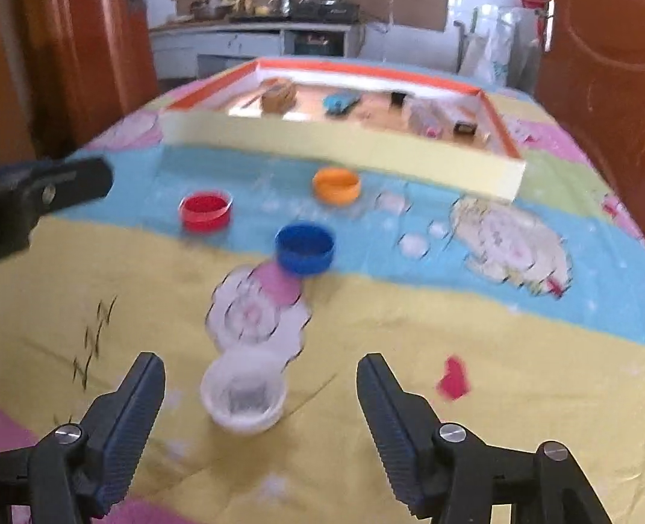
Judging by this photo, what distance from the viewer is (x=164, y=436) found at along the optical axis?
0.374 ft

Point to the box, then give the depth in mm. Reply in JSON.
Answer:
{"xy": [343, 152], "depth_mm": 267}

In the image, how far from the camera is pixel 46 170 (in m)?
0.102

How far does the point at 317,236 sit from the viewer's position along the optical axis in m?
0.193

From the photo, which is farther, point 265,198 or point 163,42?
point 163,42

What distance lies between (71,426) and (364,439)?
9.6cm

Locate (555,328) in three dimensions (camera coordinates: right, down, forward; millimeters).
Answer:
(124, 34, 166)

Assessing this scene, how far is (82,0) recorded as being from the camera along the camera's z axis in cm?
25.3

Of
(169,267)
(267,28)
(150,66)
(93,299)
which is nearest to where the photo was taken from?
(93,299)

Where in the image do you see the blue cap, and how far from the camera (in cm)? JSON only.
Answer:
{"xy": [304, 248], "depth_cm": 19.4}

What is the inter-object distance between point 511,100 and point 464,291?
508 mm

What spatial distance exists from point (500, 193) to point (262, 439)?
0.766ft

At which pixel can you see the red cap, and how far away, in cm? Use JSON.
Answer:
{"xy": [206, 210], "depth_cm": 21.0}

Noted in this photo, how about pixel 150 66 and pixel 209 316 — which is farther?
pixel 150 66

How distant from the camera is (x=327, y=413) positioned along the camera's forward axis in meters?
0.129

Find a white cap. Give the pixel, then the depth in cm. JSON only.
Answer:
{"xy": [244, 393], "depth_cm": 13.0}

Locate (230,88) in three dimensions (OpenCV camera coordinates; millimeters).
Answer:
(-101, -204, 392)

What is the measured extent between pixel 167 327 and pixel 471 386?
133mm

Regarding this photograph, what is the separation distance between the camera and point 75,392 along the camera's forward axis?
4.70 inches

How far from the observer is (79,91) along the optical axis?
0.302m

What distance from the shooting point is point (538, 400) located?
0.442 feet

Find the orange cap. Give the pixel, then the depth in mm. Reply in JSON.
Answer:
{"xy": [335, 185], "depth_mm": 242}
